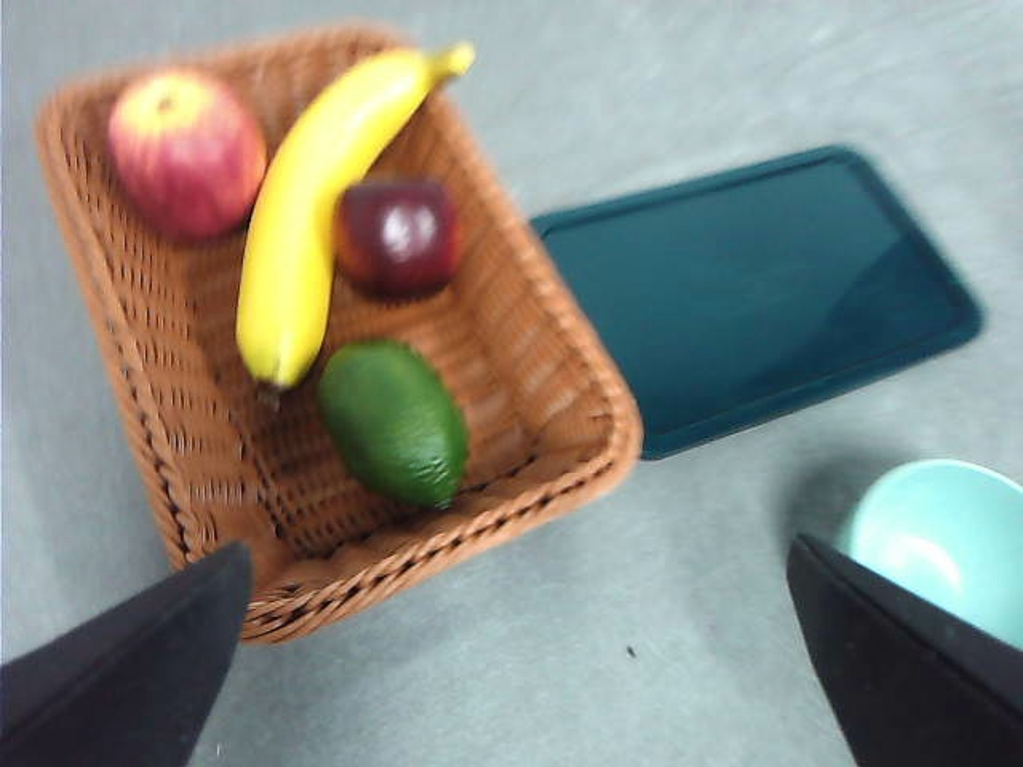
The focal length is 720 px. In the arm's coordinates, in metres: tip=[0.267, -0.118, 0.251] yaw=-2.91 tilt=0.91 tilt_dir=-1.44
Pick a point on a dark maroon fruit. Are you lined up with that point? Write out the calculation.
Dark maroon fruit: at (397, 238)
Where the gripper would land if it went straight down: (460, 720)
Offset right in the image ≈ -0.042 m
Offset up in the image ≈ 0.197 m
Image right, in the arm's axes = (cos(yaw), sin(yaw)) = (cos(-2.91), sin(-2.91)) = (-0.973, -0.230)
Image up, in the arm's axes = (-sin(yaw), cos(yaw)) = (0.230, -0.973)
Move = offset right × image right + offset up × image up = -0.042 × (-0.973, -0.230) + 0.197 × (0.230, -0.973) = (0.086, -0.182) m
New position = tip + move = (0.267, -0.118) + (0.086, -0.182) = (0.353, -0.300) m
Length of the move = √(0.086² + (-0.182)²) = 0.201 m
Lined up (within 0.02 m)? 0.201 ≥ 0.02, so no
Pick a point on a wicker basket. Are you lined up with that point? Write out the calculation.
Wicker basket: at (560, 374)
Where the gripper would land if it went straight down: (460, 720)
Offset right in the image ≈ 0.038 m
Offset up in the image ≈ 0.144 m
Image right, in the arm's axes = (cos(yaw), sin(yaw)) = (cos(-2.91), sin(-2.91)) = (-0.973, -0.230)
Image up, in the arm's axes = (-sin(yaw), cos(yaw)) = (0.230, -0.973)
Move = offset right × image right + offset up × image up = 0.038 × (-0.973, -0.230) + 0.144 × (0.230, -0.973) = (-0.004, -0.149) m
New position = tip + move = (0.267, -0.118) + (-0.004, -0.149) = (0.263, -0.267) m
Length of the move = √((-0.004)² + (-0.149)²) = 0.149 m
Lined up (within 0.02 m)? 0.149 ≥ 0.02, so no
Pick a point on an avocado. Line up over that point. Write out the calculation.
Avocado: at (394, 421)
Where the gripper would land if it went straight down: (460, 720)
Offset right in the image ≈ -0.036 m
Offset up in the image ≈ 0.107 m
Image right, in the arm's axes = (cos(yaw), sin(yaw)) = (cos(-2.91), sin(-2.91)) = (-0.973, -0.230)
Image up, in the arm's axes = (-sin(yaw), cos(yaw)) = (0.230, -0.973)
Move = offset right × image right + offset up × image up = -0.036 × (-0.973, -0.230) + 0.107 × (0.230, -0.973) = (0.060, -0.096) m
New position = tip + move = (0.267, -0.118) + (0.060, -0.096) = (0.327, -0.214) m
Length of the move = √(0.060² + (-0.096)²) = 0.113 m
Lined up before the move (within 0.02 m)? 0.113 ≥ 0.02, so no
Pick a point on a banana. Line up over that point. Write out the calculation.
Banana: at (314, 200)
Where the gripper would land if it went straight down: (460, 720)
Offset right in the image ≈ -0.085 m
Offset up in the image ≈ 0.224 m
Image right, in the arm's axes = (cos(yaw), sin(yaw)) = (cos(-2.91), sin(-2.91)) = (-0.973, -0.230)
Image up, in the arm's axes = (-sin(yaw), cos(yaw)) = (0.230, -0.973)
Move = offset right × image right + offset up × image up = -0.085 × (-0.973, -0.230) + 0.224 × (0.230, -0.973) = (0.134, -0.198) m
New position = tip + move = (0.267, -0.118) + (0.134, -0.198) = (0.401, -0.316) m
Length of the move = √(0.134² + (-0.198)²) = 0.239 m
Lined up before the move (within 0.02 m)? 0.239 ≥ 0.02, so no
